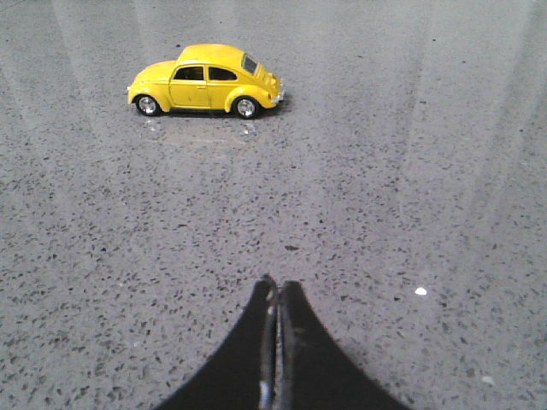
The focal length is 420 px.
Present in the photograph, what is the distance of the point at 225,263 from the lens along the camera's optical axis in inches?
7.27

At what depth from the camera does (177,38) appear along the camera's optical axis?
0.441 m

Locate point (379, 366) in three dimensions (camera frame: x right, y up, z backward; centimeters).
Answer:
(3.5, -5.9, -14.6)

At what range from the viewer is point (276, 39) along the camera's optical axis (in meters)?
0.433

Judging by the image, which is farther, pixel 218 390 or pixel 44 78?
pixel 44 78

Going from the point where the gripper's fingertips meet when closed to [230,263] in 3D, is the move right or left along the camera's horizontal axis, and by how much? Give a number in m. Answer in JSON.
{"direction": "left", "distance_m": 0.021}

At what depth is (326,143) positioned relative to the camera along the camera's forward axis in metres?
0.266

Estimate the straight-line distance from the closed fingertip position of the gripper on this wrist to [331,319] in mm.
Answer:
50

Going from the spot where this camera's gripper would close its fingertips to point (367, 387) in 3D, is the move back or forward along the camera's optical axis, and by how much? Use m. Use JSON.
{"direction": "back", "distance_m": 0.049}

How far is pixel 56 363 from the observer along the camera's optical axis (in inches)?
5.86

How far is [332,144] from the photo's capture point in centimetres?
26.4

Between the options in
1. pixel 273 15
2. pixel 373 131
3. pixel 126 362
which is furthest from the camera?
pixel 273 15

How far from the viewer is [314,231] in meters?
0.200

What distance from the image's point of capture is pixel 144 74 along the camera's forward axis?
0.300 m

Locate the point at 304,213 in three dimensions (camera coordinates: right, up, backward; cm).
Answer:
(1.4, -0.9, -21.1)

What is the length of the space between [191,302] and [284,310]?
0.273 ft

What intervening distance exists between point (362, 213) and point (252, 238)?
57 mm

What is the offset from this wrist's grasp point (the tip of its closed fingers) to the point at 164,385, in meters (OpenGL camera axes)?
(-0.038, -0.032, -0.024)

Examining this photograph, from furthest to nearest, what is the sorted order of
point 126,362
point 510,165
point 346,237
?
point 510,165 > point 346,237 > point 126,362

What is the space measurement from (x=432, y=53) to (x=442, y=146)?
0.560 feet

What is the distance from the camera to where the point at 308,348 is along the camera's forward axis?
0.080 metres

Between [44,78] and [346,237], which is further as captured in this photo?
[44,78]

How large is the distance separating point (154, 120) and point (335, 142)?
0.129 metres

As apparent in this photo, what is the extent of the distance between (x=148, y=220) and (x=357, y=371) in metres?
0.157

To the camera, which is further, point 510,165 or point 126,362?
point 510,165

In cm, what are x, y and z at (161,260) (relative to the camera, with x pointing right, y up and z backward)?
(-5.1, -2.9, -18.7)

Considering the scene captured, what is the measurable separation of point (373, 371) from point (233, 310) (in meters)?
0.056
